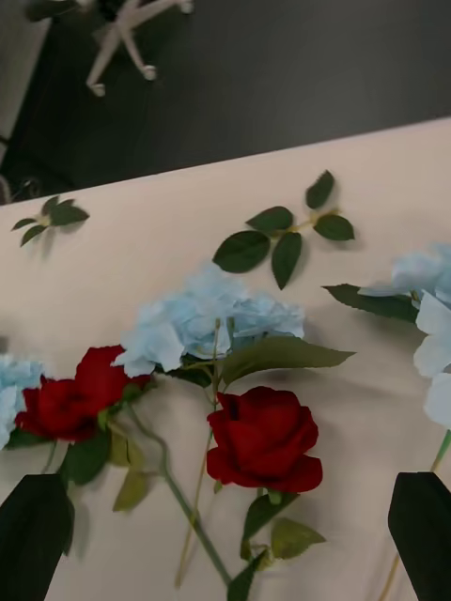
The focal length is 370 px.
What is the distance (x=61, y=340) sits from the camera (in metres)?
0.526

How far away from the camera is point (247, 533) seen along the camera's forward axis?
268 millimetres

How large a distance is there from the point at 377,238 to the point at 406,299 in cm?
8.6

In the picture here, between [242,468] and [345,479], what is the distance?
85mm

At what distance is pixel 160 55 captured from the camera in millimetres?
1994

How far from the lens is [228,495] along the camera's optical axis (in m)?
0.338

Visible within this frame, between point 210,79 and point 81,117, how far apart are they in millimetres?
940

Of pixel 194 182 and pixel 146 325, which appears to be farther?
pixel 194 182

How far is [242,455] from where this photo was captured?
0.279 meters

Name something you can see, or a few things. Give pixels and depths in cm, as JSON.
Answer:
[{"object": "rose", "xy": [264, 440], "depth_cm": 27.4}]

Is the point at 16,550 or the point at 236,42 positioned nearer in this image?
the point at 16,550

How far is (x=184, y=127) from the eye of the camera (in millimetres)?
1727

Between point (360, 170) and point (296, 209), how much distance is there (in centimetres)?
7.1

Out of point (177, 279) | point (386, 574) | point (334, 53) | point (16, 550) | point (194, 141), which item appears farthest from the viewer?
point (194, 141)

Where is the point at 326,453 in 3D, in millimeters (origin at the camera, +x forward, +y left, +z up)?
(306, -88, -126)

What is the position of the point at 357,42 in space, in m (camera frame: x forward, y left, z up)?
(1.372, -0.514, 0.975)

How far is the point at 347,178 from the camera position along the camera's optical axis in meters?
0.365

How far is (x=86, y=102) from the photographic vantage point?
2238 mm
